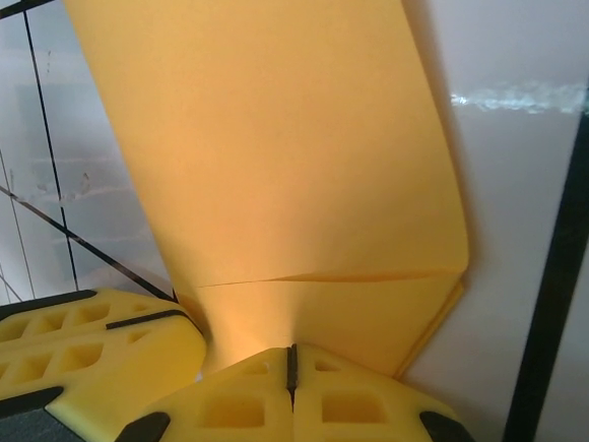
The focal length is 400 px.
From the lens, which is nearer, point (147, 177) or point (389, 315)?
point (389, 315)

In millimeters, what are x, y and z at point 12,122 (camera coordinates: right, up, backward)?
(-154, 54, -214)

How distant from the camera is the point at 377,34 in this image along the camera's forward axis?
63mm

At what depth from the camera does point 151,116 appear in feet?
0.35

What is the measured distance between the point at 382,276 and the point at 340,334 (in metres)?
0.02

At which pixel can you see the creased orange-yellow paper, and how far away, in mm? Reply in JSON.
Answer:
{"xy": [274, 146], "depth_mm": 82}

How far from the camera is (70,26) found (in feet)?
0.45

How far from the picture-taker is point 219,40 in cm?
8.4

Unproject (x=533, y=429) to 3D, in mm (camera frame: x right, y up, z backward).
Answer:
(37, -32, -62)

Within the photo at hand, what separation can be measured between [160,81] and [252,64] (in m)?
0.03

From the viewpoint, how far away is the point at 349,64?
0.07 m

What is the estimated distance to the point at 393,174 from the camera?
0.07 metres

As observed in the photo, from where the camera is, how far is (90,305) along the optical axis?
12.4 cm

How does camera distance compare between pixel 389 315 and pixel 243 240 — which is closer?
pixel 389 315

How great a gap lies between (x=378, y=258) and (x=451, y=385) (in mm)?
25

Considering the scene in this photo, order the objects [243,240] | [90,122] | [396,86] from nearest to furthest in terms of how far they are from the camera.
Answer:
[396,86] < [243,240] < [90,122]

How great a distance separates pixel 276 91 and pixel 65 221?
160mm

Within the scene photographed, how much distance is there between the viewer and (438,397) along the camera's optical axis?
0.239ft
